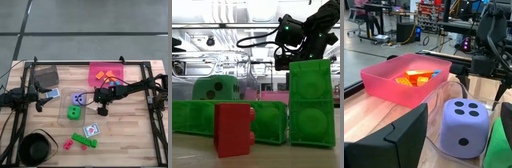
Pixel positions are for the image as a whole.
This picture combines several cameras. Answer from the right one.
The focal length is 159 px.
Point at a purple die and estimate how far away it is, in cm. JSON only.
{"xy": [464, 127], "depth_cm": 26.1}
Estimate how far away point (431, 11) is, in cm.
450.2
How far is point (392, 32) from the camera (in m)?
4.840
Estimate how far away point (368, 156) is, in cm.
4.3
